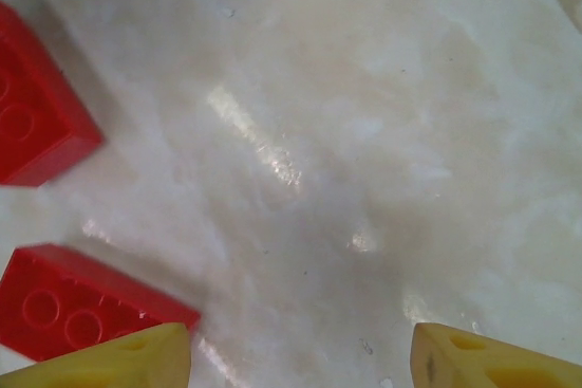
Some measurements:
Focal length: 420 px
Along where the gripper points, the separation between its tips and the red lego brick at pixel <24, 118> is 6.7 centimeters.
Getting the TCP in line with the red lego brick at pixel <24, 118> takes 9.3 centimeters left and 3.3 centimeters up.
